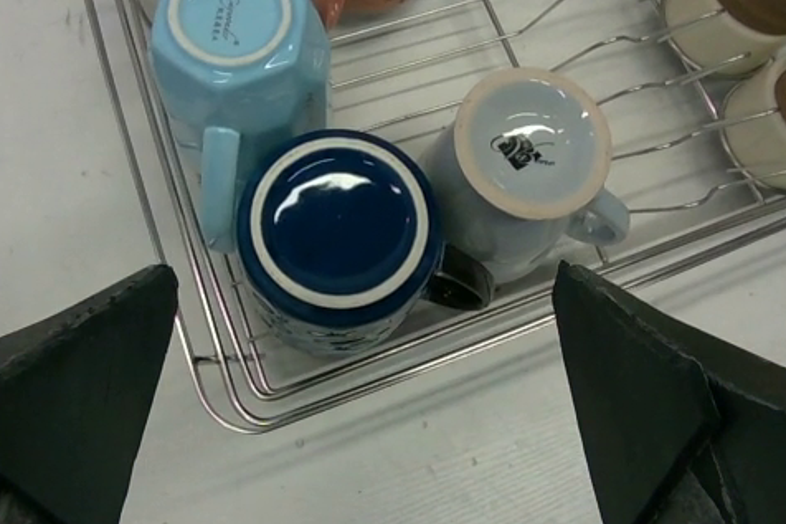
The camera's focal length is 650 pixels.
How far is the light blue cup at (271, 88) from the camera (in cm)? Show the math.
Actual size ≈ 6.7 cm
Endpoints: (172, 119), (327, 72)
Apparent size = sqrt((327 - 172)^2 + (119 - 72)^2) = 162 px
Depth = focal length * actual size / apparent size = 650 * 6.7 / 162 = 26.9 cm
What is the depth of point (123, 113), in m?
0.370
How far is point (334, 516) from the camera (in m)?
0.322
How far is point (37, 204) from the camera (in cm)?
35.0
